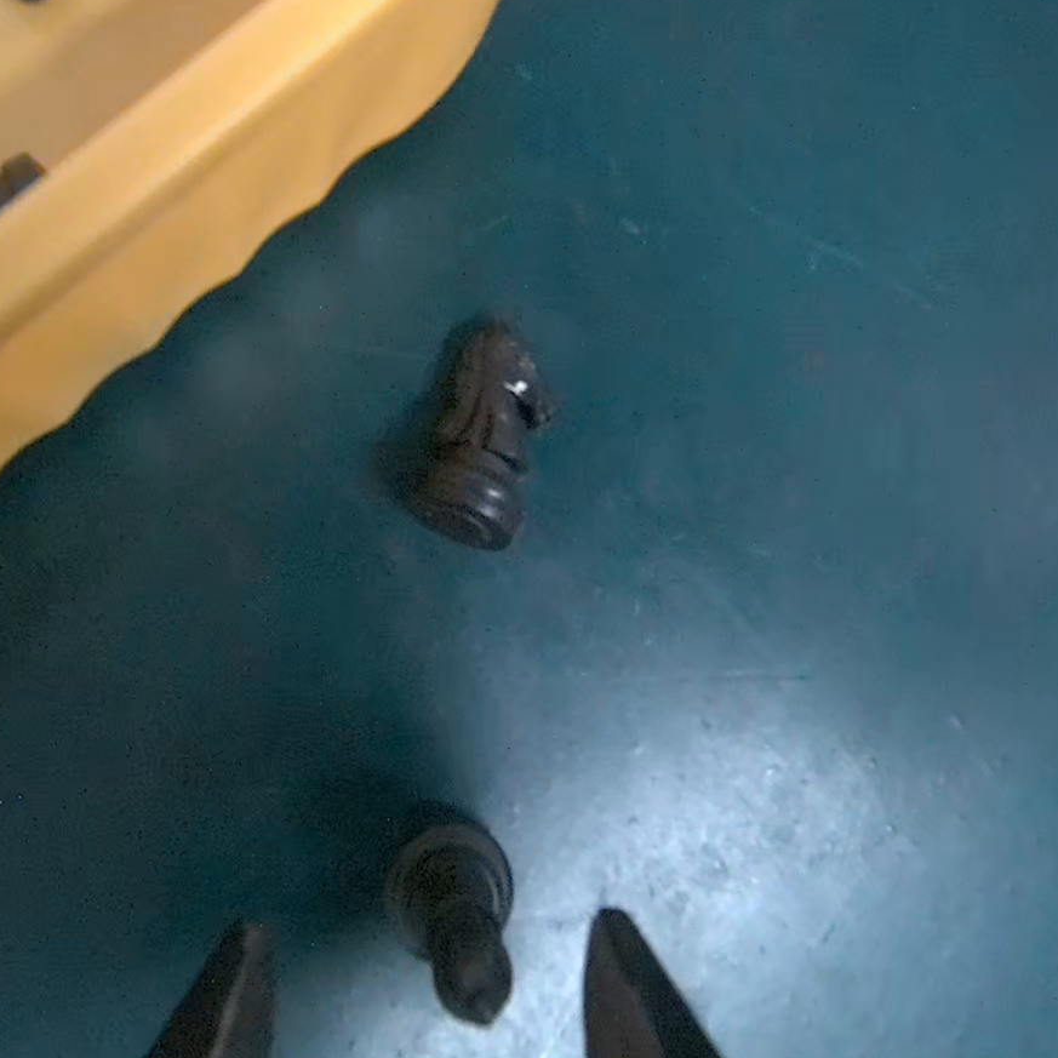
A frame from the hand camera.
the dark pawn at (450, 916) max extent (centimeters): 2.6
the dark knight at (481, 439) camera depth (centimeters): 11.5
